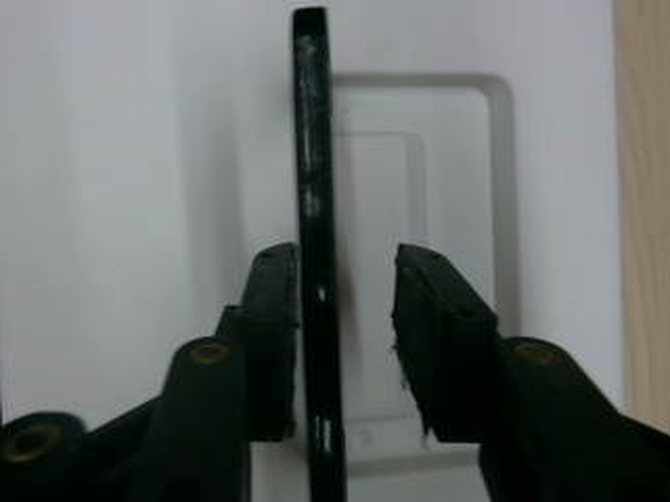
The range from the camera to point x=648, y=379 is thirty centimetres.
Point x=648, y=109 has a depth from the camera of twenty-nine centimetres.
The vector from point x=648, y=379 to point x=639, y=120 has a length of sixteen centimetres.
